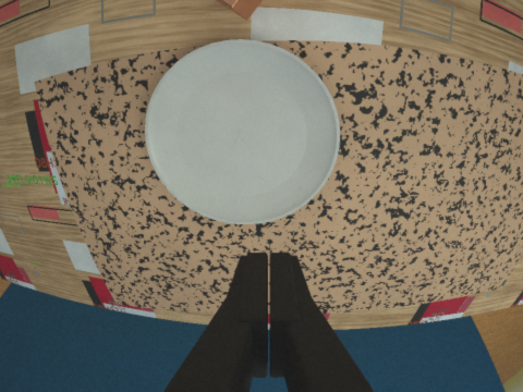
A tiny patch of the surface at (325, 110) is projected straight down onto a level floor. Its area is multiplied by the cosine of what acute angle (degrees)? 23 deg.
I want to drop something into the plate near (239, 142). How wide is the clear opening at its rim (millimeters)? 145 millimeters.
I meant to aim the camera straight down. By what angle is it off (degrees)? 30 deg.
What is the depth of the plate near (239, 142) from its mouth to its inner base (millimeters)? 8 millimeters.
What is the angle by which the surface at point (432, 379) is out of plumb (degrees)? 0 deg.
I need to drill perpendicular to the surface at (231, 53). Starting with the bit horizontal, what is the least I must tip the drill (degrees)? 70 deg.
